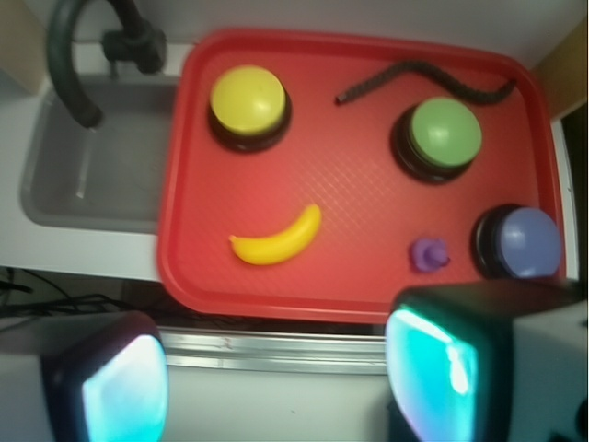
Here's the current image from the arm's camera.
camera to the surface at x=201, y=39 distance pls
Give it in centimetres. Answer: 33.9
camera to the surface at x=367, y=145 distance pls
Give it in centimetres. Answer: 31.1
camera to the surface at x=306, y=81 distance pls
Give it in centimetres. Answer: 32.4
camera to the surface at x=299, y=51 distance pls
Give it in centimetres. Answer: 32.9
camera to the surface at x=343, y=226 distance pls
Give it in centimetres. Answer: 29.7
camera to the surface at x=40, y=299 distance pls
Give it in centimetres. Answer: 29.7
